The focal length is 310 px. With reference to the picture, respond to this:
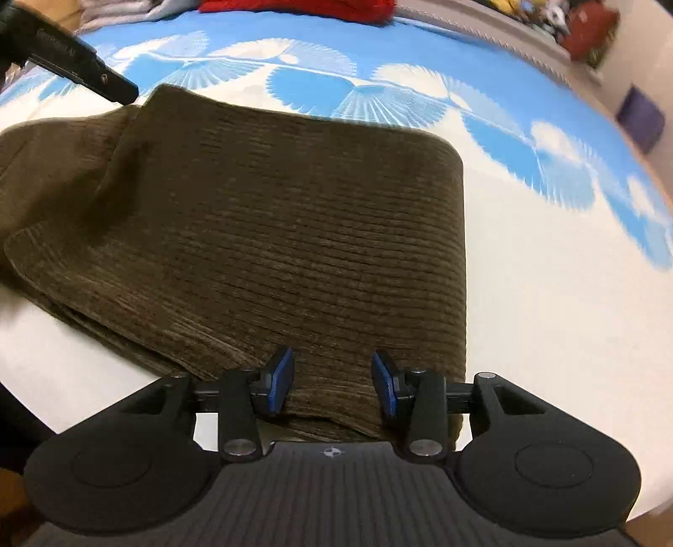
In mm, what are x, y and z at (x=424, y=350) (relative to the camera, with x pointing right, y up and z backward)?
(46, -35, -157)

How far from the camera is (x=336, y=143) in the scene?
24.2 centimetres

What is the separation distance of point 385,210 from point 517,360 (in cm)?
16.6

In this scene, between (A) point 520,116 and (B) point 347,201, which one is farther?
(A) point 520,116

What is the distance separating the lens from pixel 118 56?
1.483 ft

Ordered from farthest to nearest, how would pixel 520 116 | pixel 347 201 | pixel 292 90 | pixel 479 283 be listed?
1. pixel 520 116
2. pixel 292 90
3. pixel 479 283
4. pixel 347 201

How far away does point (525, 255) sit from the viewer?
0.29 meters

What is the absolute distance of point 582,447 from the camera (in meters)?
0.05

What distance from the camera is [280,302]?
16.7cm

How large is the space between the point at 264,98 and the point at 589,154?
671 mm

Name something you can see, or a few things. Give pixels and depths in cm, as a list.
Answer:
- bedspread [525, 261]: 28.4 cm

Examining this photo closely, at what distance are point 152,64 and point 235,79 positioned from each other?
22.7 centimetres

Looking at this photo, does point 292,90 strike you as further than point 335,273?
Yes

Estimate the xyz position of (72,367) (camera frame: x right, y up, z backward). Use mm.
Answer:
(-189, -61, -161)

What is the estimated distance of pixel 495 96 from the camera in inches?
20.21

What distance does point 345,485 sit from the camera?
0.155 ft

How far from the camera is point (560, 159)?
42.8 cm

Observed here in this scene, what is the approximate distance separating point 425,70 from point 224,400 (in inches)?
26.24
